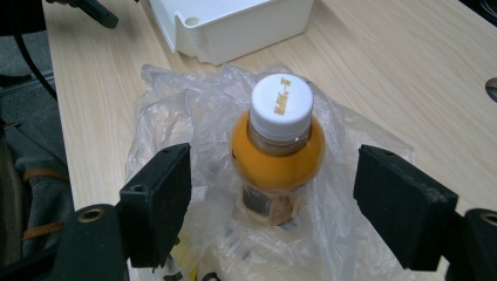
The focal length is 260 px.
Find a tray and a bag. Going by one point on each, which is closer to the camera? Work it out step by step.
Tray: pixel (235, 26), depth ≈ 29.9 cm
Bag: pixel (193, 117), depth ≈ 20.2 cm
Comparison: 20.2 < 29.9
Answer: bag
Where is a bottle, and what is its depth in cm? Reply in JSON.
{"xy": [278, 158], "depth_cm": 13.7}
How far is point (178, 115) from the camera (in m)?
0.193
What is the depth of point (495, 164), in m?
0.276
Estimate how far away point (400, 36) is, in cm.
36.8
